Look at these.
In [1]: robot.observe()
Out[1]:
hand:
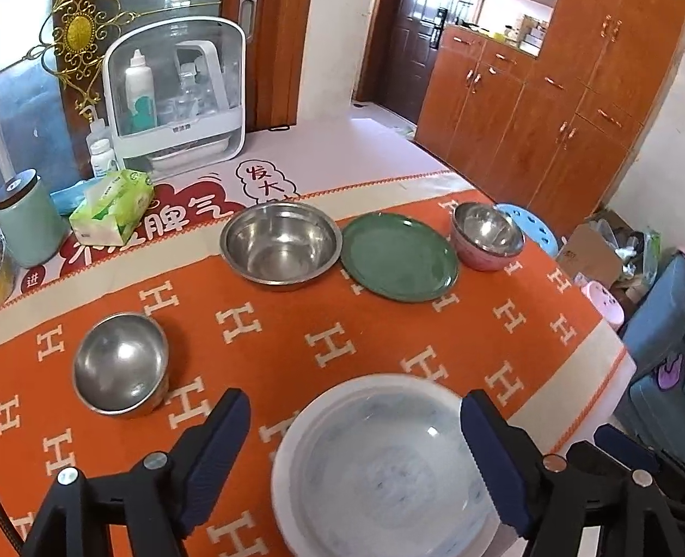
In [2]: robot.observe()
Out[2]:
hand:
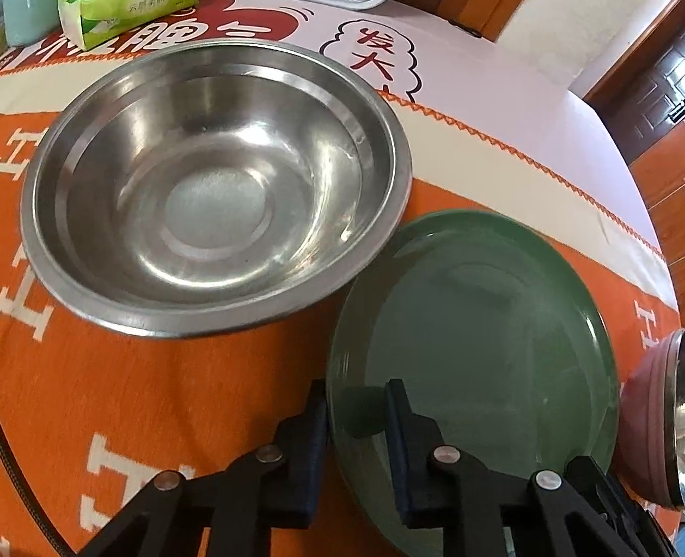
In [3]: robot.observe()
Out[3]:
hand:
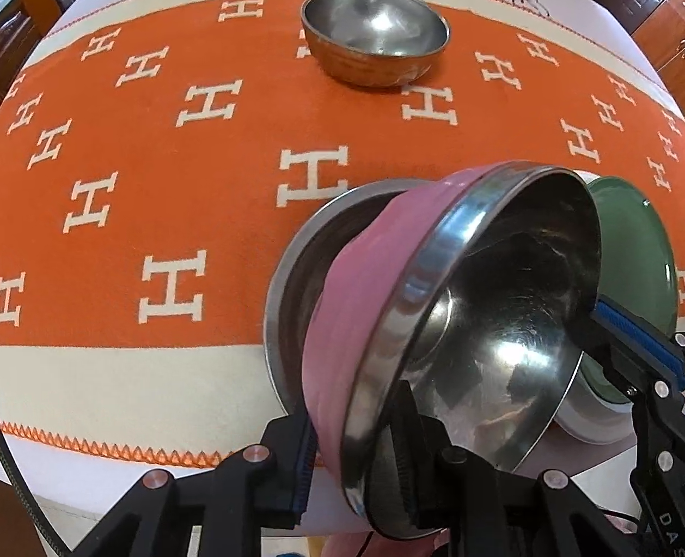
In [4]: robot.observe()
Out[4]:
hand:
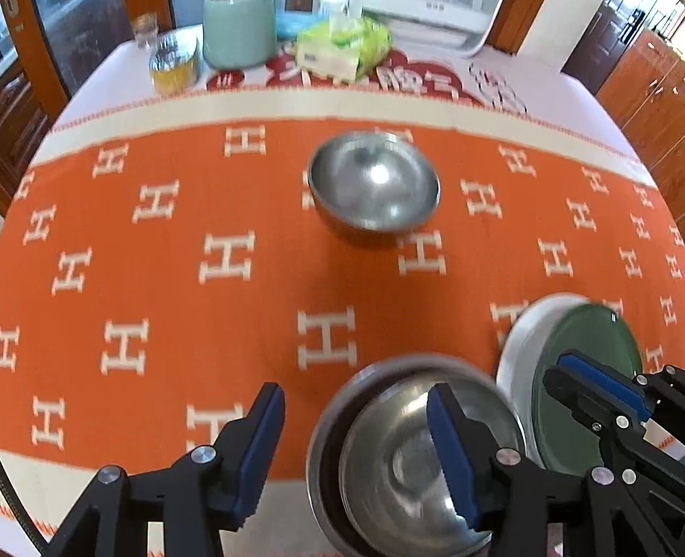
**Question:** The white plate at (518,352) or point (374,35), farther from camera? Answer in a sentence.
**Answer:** Comparing the white plate at (518,352) with point (374,35), the object at greater depth is point (374,35).

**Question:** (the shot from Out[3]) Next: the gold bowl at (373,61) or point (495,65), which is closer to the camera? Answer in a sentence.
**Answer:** Between the gold bowl at (373,61) and point (495,65), the one that comes first in depth is the gold bowl at (373,61).

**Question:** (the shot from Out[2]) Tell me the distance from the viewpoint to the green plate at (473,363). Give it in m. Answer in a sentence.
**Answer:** The green plate at (473,363) sits 0.139 m from the camera.

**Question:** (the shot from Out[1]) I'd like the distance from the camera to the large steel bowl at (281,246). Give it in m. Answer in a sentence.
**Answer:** The depth of the large steel bowl at (281,246) is 0.480 m.

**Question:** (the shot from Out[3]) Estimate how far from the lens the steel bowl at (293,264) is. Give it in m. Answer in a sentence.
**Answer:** The camera is separated from the steel bowl at (293,264) by 0.155 m.

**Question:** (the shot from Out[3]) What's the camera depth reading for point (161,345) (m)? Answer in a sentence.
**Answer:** From the lens, point (161,345) is about 0.188 m away.

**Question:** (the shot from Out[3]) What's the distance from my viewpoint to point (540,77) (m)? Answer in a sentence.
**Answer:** Looking through the camera, point (540,77) is about 0.284 m away.

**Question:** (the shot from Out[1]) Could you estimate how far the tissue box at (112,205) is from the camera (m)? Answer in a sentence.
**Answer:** The tissue box at (112,205) sits 0.431 m from the camera.

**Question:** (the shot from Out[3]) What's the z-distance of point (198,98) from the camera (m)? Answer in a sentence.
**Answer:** Looking through the camera, point (198,98) is about 0.231 m away.

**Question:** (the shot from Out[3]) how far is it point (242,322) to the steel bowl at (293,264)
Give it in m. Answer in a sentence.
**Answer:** Point (242,322) and the steel bowl at (293,264) are 0.065 m apart.

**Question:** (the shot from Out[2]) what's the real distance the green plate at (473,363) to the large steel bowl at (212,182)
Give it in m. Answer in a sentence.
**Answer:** The Euclidean distance from the green plate at (473,363) to the large steel bowl at (212,182) measures 0.151 m.

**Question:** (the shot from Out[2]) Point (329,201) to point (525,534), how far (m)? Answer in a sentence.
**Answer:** The distance from point (329,201) to point (525,534) is 0.139 m.

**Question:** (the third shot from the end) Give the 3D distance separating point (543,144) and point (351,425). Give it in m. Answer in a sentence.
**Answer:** Between point (543,144) and point (351,425), the distance is 0.301 m.

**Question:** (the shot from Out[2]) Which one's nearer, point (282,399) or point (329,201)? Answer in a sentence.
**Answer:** The nearer to the camera, of point (282,399) and point (329,201), is point (282,399).

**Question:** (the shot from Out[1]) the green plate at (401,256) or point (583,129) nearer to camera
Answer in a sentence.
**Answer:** Comparing how far the green plate at (401,256) and point (583,129) are from the camera, the nearer is the green plate at (401,256).

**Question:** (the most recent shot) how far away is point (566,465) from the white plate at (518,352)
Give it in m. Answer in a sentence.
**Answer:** distance from the white plate at (518,352) to point (566,465) is roughly 0.115 m

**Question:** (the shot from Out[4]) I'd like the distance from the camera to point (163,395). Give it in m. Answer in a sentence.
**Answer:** The camera sees point (163,395) at a depth of 0.230 m.

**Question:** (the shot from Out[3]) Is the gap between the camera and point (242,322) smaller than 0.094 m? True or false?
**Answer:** false

